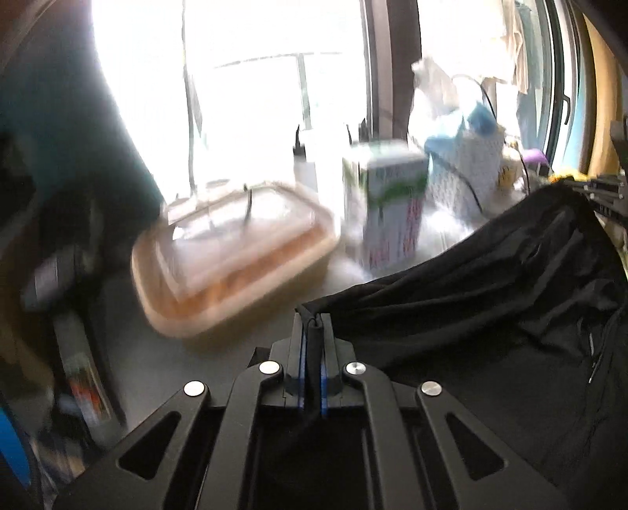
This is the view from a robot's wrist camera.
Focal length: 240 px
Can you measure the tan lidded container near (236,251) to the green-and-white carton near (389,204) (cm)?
Roughly 13.0 cm.
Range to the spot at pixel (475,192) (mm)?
Maybe 252 mm.
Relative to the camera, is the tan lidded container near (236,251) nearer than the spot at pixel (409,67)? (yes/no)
yes
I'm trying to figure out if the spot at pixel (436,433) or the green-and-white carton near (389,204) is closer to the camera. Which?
Should be the spot at pixel (436,433).
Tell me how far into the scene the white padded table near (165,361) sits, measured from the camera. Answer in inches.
About 6.7 in.
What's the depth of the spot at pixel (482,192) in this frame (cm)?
Approximately 25.7 cm.
